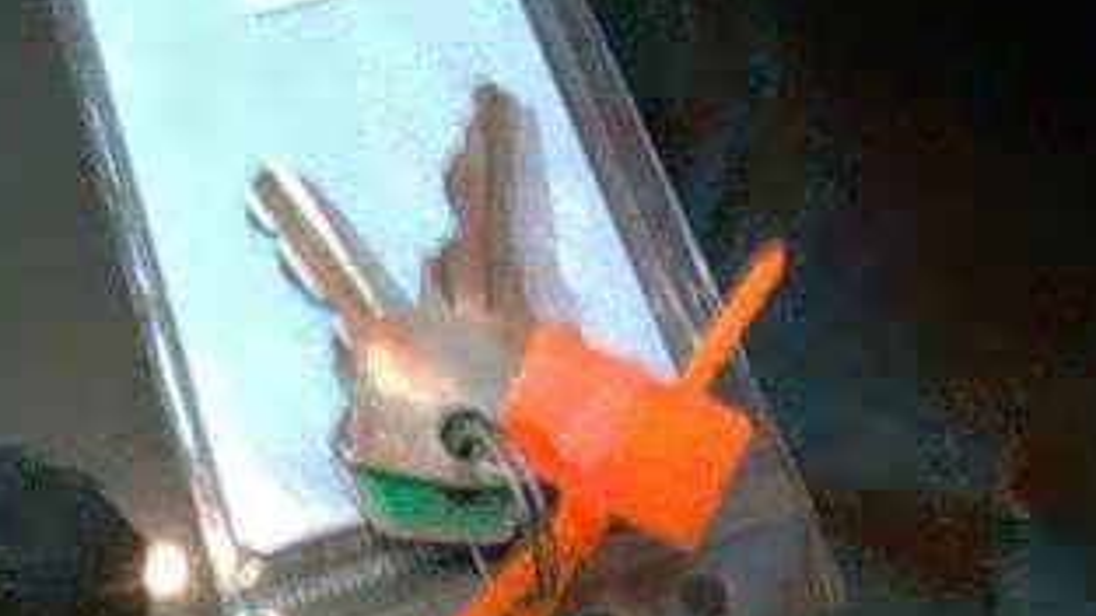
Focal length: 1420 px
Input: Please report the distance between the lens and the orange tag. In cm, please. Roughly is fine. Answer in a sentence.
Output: I'd say 14 cm.
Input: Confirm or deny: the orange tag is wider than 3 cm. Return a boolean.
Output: False
